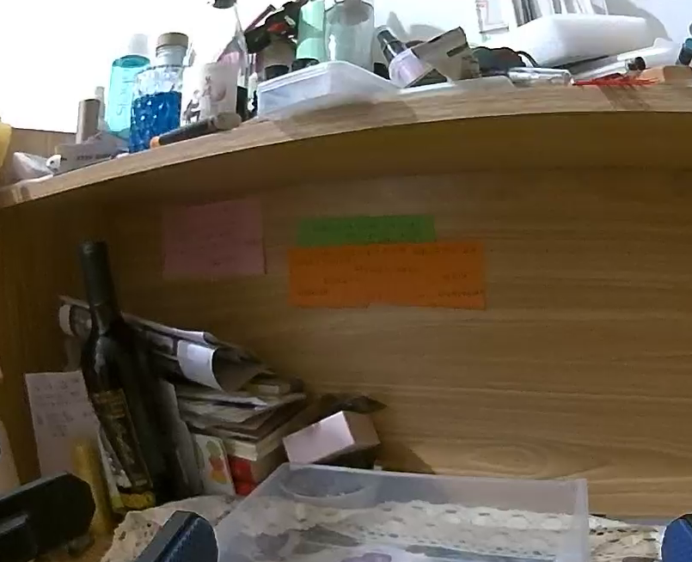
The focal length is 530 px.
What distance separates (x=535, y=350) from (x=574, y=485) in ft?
0.488

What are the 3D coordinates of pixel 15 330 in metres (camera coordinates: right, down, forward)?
(-0.360, 0.035, 0.491)

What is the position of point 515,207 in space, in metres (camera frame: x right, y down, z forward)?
(0.151, -0.070, 0.464)

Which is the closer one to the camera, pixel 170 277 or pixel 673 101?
pixel 673 101

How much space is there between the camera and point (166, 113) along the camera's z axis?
1.307 feet

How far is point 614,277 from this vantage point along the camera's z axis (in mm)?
432

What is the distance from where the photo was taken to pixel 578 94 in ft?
0.795

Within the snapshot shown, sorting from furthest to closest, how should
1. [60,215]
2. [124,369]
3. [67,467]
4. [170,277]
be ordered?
1. [170,277]
2. [60,215]
3. [67,467]
4. [124,369]

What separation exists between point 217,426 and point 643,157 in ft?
1.447

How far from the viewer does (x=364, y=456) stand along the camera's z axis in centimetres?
50.9

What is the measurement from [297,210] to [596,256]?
0.301 metres

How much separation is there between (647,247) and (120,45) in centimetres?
56.8

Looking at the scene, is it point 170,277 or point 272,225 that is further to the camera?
point 170,277

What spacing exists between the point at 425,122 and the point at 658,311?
29.6cm

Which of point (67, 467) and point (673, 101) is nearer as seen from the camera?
point (673, 101)

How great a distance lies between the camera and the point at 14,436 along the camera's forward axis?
0.466 meters

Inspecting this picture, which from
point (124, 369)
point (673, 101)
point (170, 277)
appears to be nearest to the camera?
point (673, 101)

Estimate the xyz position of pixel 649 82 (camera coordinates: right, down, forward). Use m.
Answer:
(0.150, -0.111, 0.231)

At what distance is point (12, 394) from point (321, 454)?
0.342m

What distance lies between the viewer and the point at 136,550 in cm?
41.2

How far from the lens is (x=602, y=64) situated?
0.273m

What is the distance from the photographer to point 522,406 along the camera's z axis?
0.476m

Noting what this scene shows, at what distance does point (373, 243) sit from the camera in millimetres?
524
